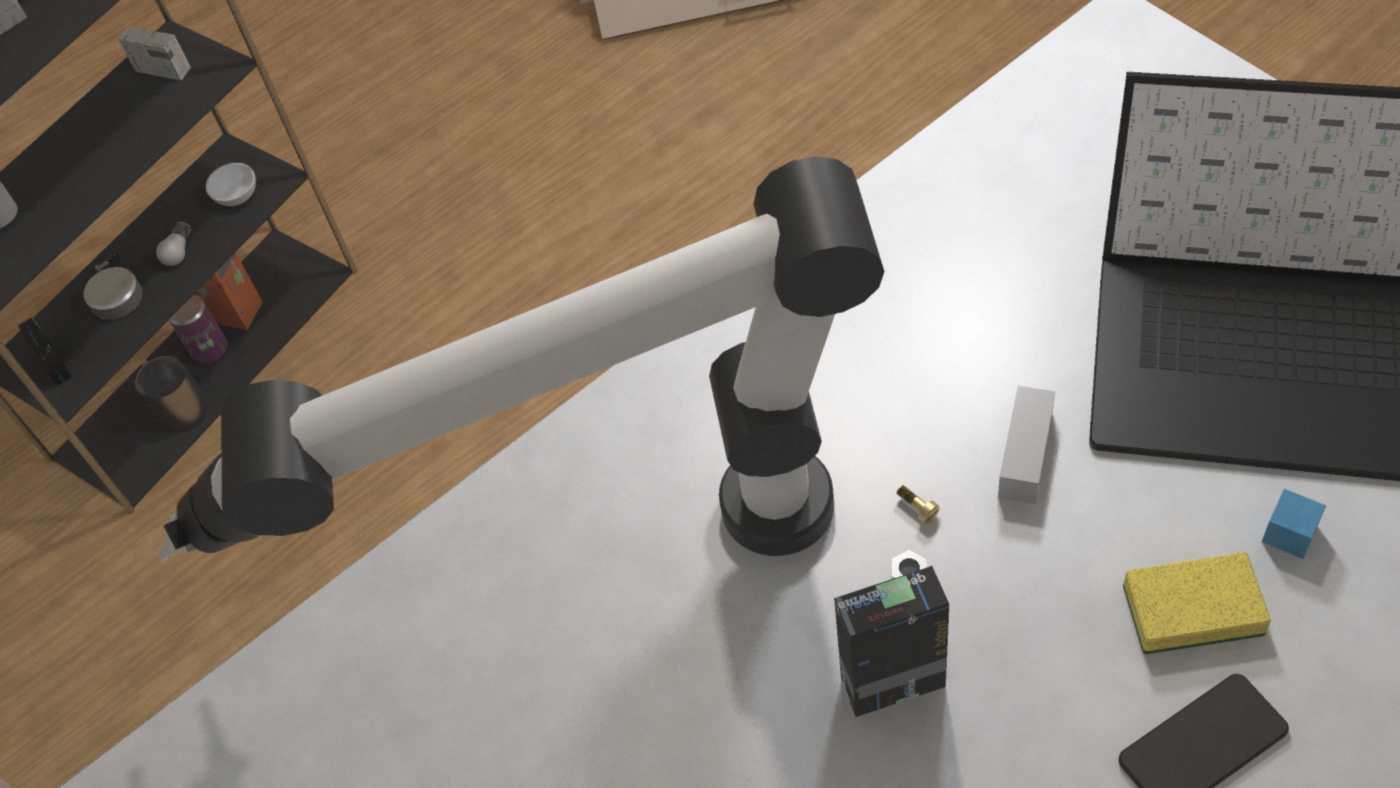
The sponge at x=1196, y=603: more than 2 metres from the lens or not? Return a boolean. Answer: false
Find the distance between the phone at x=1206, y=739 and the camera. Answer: approximately 1.4 metres
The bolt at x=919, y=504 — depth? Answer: approximately 1.6 metres
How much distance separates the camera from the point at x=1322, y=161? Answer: approximately 1.6 metres
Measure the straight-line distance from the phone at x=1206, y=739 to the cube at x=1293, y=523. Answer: approximately 0.2 metres
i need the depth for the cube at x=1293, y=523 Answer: approximately 1.5 metres
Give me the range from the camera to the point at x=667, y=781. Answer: approximately 1.5 metres
